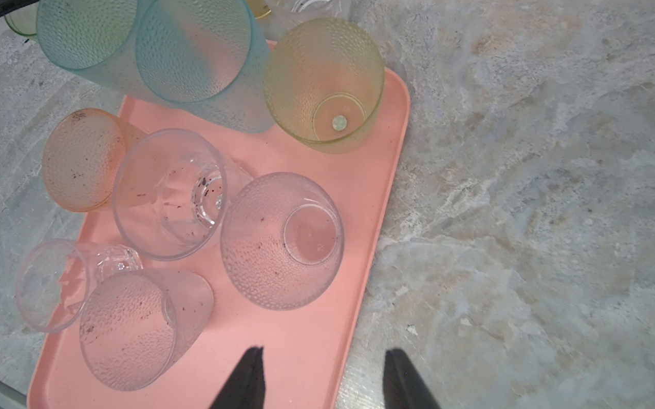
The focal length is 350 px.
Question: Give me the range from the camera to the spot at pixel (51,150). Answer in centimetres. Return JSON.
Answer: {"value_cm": 26}

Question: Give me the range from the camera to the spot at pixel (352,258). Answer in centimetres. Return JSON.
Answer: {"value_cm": 30}

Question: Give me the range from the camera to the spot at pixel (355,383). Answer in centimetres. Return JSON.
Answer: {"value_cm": 30}

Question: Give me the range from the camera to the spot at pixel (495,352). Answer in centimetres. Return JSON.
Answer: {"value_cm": 29}

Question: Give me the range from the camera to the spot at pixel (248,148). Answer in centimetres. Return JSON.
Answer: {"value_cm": 32}

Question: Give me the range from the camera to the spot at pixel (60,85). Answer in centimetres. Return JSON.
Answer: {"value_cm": 36}

